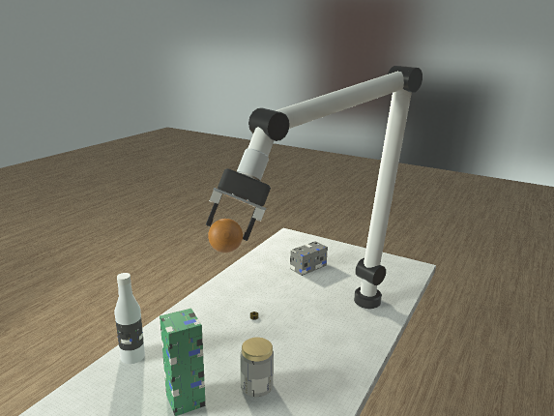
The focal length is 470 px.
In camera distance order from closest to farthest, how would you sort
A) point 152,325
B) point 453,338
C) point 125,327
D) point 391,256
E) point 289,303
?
point 125,327 < point 152,325 < point 289,303 < point 391,256 < point 453,338

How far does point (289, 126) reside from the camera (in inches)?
41.15

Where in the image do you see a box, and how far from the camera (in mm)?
(183, 361), 963 mm

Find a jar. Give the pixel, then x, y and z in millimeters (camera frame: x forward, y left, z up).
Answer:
(256,367), at (1023, 44, -348)

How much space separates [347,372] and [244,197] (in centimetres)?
51.0

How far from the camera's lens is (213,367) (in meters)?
1.15

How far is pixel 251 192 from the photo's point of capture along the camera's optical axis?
998 millimetres

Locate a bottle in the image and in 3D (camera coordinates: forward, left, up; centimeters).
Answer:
[129,322], at (111.3, 35.2, -27.2)

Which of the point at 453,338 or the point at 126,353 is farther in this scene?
the point at 453,338

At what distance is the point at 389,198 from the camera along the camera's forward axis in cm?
131.1

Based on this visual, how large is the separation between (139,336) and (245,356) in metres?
0.29

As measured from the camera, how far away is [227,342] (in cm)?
124.1

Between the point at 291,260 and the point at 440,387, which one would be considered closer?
the point at 291,260

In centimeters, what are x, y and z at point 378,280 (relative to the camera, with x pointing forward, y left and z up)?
(138.1, -29.9, -21.2)

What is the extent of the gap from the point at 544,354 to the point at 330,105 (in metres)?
2.09

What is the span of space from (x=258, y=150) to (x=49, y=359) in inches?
75.04

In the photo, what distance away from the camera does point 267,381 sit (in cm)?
104.9

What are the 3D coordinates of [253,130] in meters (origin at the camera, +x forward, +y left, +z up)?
(1.037, 0.051, 0.171)

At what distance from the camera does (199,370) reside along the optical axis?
0.99 metres

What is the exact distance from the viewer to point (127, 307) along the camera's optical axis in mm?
1106
